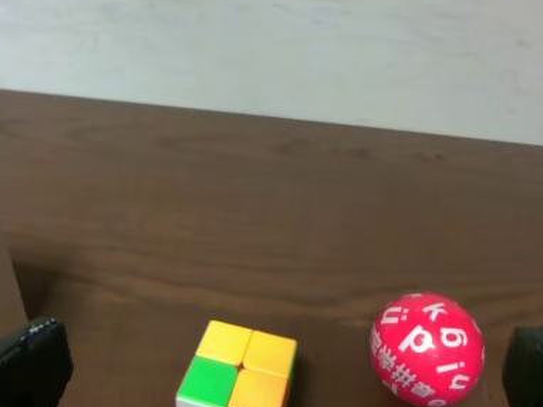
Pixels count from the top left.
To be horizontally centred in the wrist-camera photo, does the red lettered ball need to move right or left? Left
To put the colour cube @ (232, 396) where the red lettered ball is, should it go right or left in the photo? Right
